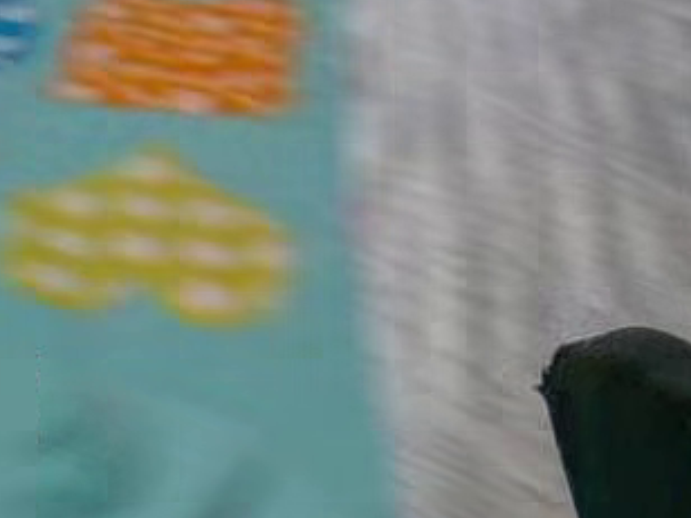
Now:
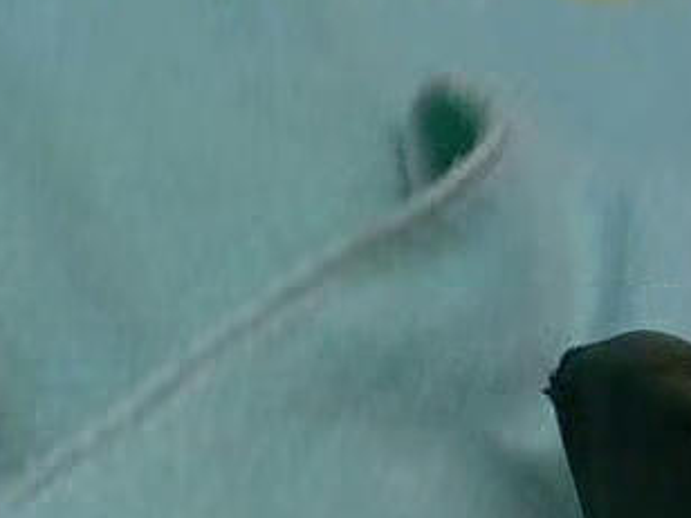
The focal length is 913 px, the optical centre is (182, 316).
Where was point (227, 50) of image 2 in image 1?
[25, 366]
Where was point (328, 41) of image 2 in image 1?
[71, 358]
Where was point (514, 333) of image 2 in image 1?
[100, 465]
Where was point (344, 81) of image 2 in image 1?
[73, 374]
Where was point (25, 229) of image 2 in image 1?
out of view
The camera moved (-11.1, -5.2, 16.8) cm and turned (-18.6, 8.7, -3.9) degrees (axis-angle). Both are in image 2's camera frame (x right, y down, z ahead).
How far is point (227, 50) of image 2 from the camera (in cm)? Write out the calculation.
In image 1: (25, 366)
Lens distortion: small
With the camera's turn undone = (25, 366) rotated by (18.6, -8.7, 3.9) degrees = (-126, 42)
Disparity in x = -126 - 227 = -353 px
Pixels from centre = -126 - 182 = -308 px
Depth = (focal length * move right - pixels from centre * move ahead) / disparity = (913 * (-11.1) - (-308) * 16.8) / (-353) = (-10134.3 - (-5174.4)) / (-353) = -4959.9 / (-353) = 14.1 cm
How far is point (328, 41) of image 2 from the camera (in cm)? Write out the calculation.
In image 1: (71, 358)
Lens distortion: small
With the camera's turn undone = (71, 358) rotated by (18.6, -8.7, 3.9) degrees = (-74, 37)
Disparity in x = -74 - 328 = -402 px
Pixels from centre = -74 - 182 = -256 px
Depth = (focal length * move right - pixels from centre * move ahead) / disparity = (913 * (-11.1) - (-256) * 16.8) / (-402) = (-10134.3 - (-4300.8)) / (-402) = -5833.5 / (-402) = 14.5 cm
